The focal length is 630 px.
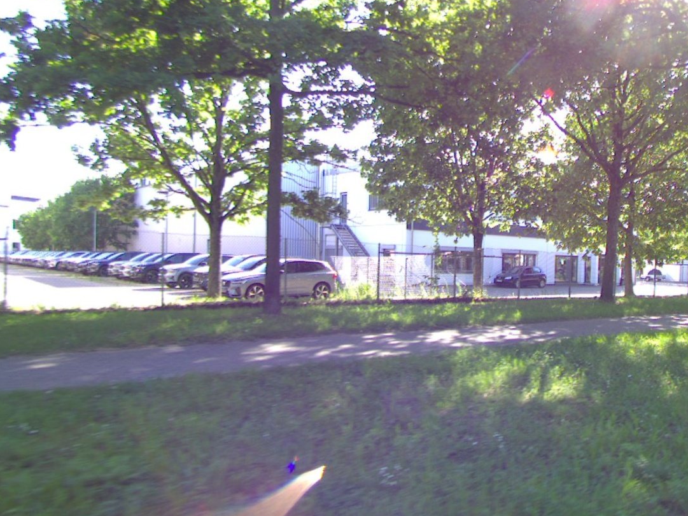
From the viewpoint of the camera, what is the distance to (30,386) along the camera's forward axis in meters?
6.81

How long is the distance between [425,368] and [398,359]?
1.01 m

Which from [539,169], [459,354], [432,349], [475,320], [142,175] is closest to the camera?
[459,354]

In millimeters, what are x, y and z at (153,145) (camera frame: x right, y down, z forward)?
(-4595, -2633, 16162)

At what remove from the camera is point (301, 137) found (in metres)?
17.1

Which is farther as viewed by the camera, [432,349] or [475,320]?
[475,320]

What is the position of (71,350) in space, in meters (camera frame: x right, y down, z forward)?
(-3.59, 1.19, 8.88)

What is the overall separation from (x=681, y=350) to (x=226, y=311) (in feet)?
28.1

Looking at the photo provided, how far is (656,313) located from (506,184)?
553 cm

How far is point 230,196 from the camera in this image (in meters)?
18.3

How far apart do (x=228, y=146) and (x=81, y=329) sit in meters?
8.21

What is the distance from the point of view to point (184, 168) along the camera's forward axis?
17717 millimetres

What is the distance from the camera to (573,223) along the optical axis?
93.8ft

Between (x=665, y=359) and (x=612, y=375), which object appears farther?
(x=665, y=359)

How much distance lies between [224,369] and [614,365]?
5.13m

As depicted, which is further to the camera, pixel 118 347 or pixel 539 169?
pixel 539 169

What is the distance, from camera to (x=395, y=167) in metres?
23.0

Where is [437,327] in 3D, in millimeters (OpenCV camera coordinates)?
(1859, 1328, 12293)

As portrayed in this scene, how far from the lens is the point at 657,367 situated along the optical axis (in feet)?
26.4

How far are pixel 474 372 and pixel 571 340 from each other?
3.07m

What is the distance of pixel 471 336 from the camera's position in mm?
11088

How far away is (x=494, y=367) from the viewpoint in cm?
786

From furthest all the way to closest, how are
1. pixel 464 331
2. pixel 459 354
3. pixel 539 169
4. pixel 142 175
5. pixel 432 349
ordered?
pixel 539 169
pixel 142 175
pixel 464 331
pixel 432 349
pixel 459 354
